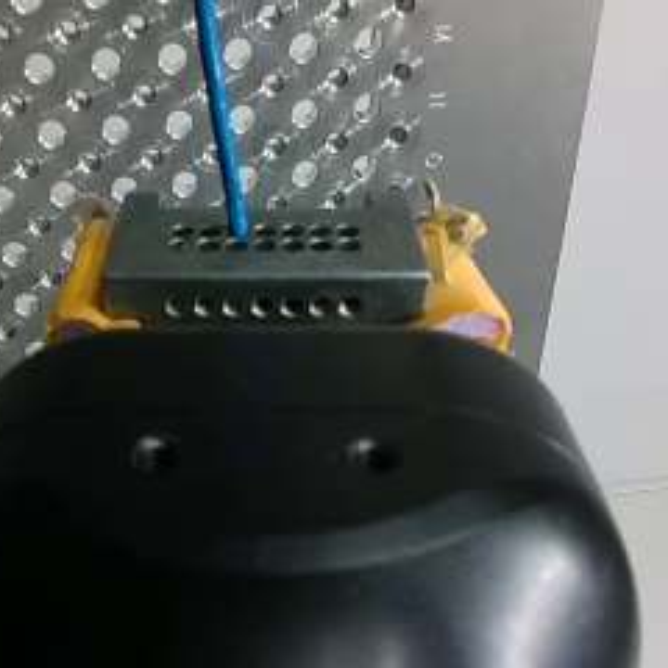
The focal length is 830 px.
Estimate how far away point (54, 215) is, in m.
0.281
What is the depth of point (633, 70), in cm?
93.8
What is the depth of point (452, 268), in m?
0.124
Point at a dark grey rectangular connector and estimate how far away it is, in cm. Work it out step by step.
Location: (329, 265)
Edge pixels: (106, 260), (424, 257)
Apparent span = √((424 - 106)² + (260 - 257)²) = 318 px
Physical span ≈ 4.7 cm
Distance from the camera = focal length · physical span / apparent span = 830 · 4.7 / 318 = 12.3 cm
